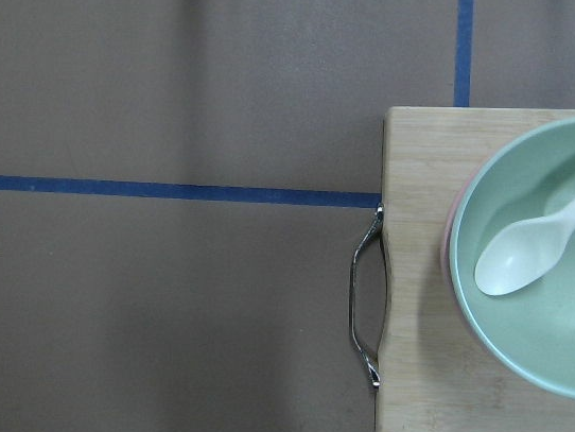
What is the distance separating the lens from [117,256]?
1.092 feet

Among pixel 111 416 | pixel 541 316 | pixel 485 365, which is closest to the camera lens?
pixel 541 316

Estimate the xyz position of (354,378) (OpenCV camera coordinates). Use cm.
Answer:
(4.4, 10.7, 32.2)

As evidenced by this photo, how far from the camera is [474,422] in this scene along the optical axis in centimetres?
30.4

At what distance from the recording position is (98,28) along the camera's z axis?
342mm

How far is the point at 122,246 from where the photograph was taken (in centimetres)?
33.3

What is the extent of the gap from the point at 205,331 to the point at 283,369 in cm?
5.8

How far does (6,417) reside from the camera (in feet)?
1.079

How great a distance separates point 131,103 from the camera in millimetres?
338

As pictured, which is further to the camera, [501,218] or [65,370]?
[65,370]

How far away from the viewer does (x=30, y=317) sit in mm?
332

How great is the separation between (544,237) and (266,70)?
0.201 m

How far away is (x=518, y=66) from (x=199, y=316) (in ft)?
0.887

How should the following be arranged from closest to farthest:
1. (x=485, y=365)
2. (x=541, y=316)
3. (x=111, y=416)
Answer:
(x=541, y=316)
(x=485, y=365)
(x=111, y=416)

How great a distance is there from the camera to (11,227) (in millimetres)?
336

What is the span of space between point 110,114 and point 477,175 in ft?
0.791

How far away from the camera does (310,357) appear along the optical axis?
32.4 centimetres

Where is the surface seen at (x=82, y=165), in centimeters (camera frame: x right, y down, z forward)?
(-14.2, -3.5, 33.7)

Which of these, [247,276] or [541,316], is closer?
[541,316]

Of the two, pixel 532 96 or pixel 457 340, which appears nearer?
pixel 457 340

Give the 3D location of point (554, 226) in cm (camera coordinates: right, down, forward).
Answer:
(14.1, 0.6, 26.2)

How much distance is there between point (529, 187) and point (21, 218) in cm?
32.9

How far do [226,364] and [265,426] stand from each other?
0.048 metres
